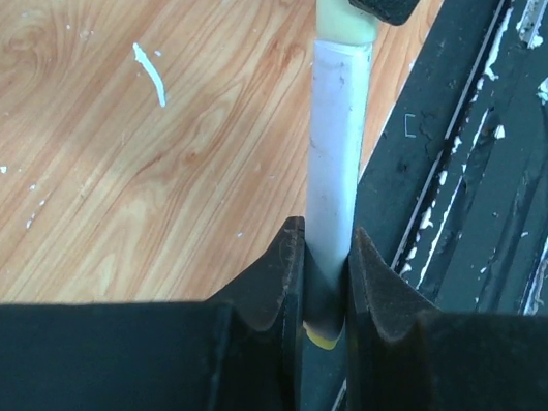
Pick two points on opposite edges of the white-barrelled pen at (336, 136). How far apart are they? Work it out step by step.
Physical span: about 1.2 cm
Opposite edges: (309, 135), (363, 137)
Span in the image = sqrt((363 - 309)^2 + (137 - 135)^2) = 54 px
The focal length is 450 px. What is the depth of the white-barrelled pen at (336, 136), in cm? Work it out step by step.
Depth = focal length * physical span / span in the image = 450 * 1.2 / 54 = 10.0 cm
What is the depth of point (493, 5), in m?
0.257
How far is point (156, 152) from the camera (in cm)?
19.9
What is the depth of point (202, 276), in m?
0.191
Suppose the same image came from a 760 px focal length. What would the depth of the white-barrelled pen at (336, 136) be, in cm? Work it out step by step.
Depth = focal length * physical span / span in the image = 760 * 1.2 / 54 = 16.9 cm
